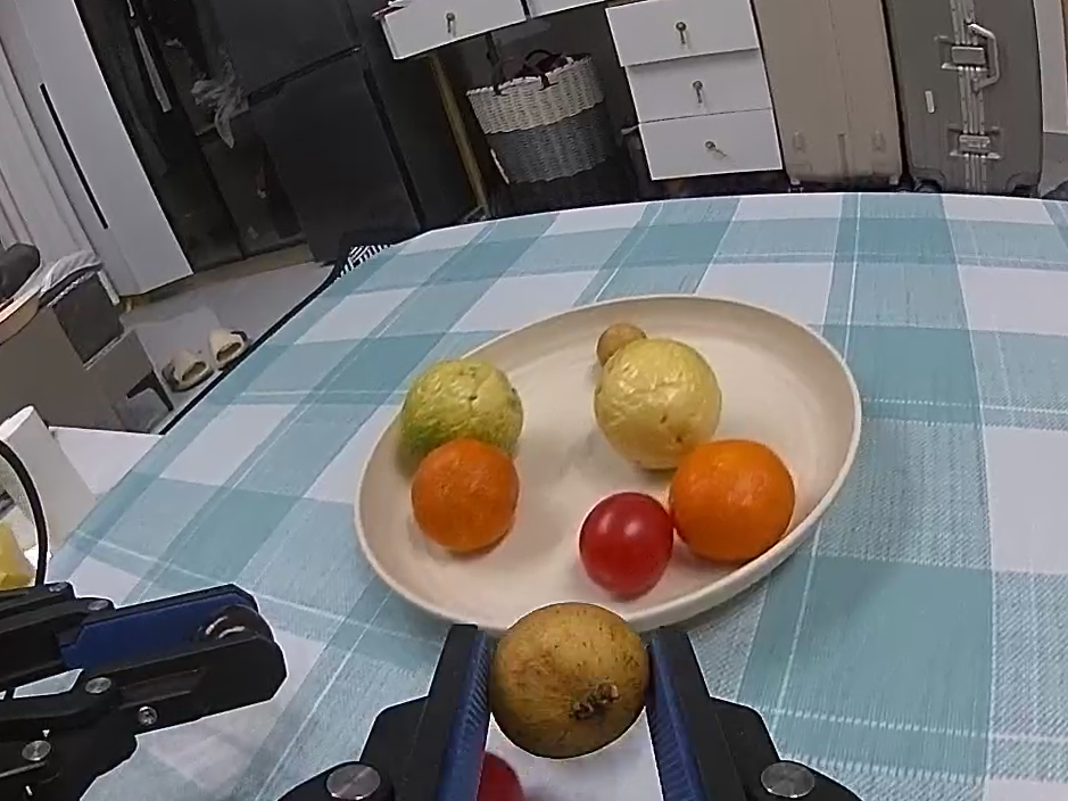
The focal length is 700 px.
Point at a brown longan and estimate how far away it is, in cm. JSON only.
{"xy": [571, 677], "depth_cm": 10.6}
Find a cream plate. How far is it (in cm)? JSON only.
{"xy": [805, 376], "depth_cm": 26.7}
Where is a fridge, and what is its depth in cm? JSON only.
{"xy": [294, 34], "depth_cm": 161.1}
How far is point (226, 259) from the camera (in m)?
2.500
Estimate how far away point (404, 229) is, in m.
1.994
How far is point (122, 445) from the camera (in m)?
0.670
